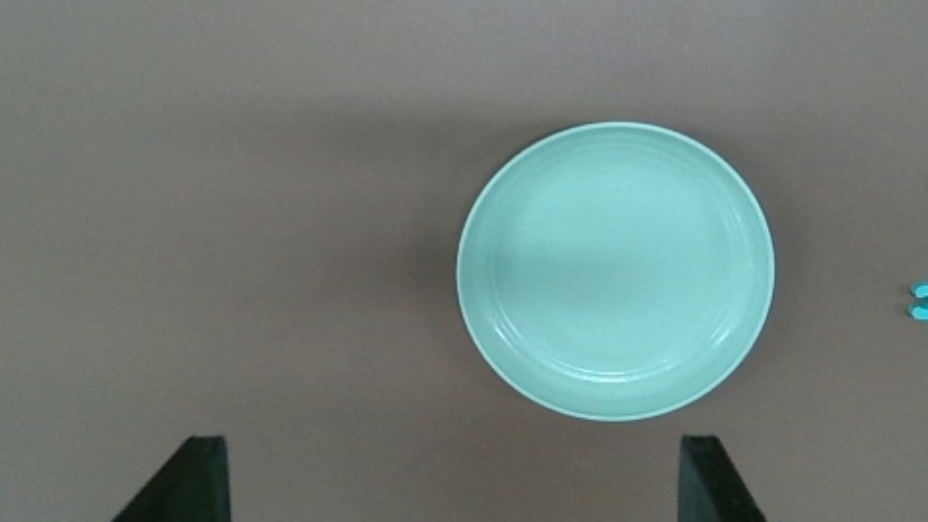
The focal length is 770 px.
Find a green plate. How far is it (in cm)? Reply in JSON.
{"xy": [613, 274], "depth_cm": 49.8}
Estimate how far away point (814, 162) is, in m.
0.481
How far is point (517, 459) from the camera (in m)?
0.534
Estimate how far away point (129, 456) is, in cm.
54.8
